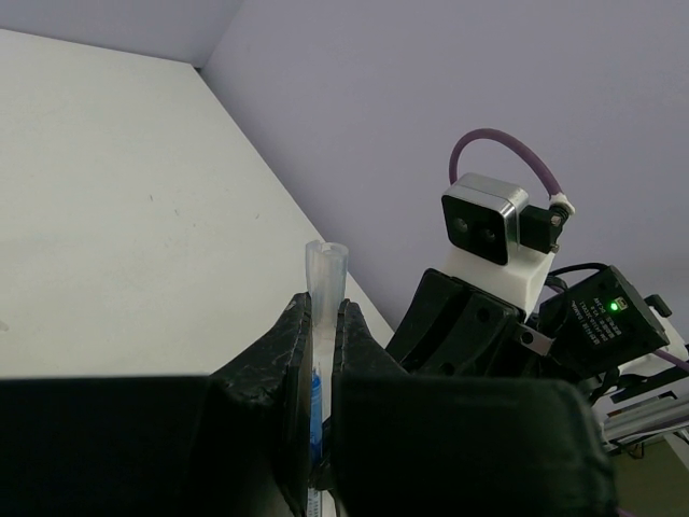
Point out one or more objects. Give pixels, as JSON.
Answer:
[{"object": "clear cap", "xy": [326, 269]}]

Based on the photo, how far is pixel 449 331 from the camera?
22.7cm

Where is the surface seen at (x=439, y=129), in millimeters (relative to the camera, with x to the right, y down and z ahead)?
(157, -219, 696)

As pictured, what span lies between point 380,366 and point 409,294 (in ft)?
2.37

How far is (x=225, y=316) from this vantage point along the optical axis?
53.6 cm

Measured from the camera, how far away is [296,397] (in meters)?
0.07

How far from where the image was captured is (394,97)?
0.71 meters

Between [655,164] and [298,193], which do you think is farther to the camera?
[298,193]

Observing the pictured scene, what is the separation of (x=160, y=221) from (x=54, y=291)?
0.17 metres

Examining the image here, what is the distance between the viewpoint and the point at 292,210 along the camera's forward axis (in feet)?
2.58

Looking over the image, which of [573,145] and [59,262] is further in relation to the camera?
[573,145]

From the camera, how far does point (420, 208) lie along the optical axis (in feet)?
2.45

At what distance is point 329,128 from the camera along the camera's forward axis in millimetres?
781

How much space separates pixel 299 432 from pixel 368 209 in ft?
2.38

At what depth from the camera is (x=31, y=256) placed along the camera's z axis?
0.41m

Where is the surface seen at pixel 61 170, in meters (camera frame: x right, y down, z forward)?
(-0.334, -0.108, 0.494)

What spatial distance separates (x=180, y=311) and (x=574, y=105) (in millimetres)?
604
